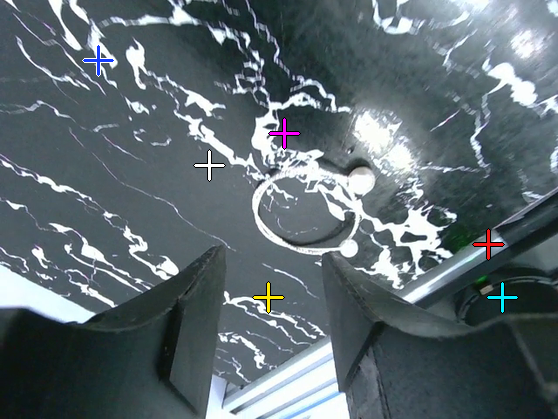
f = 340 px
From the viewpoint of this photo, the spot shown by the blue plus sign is 18.3 cm away.
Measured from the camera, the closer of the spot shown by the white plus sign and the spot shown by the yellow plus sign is the spot shown by the white plus sign.
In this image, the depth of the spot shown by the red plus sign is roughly 22.2 cm.
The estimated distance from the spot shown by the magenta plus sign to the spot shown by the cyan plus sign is 17.1 cm.
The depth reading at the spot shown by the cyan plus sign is 21.4 cm.
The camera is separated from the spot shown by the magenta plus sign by 19.5 cm.
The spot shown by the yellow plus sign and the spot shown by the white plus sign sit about 12.0 cm from each other.
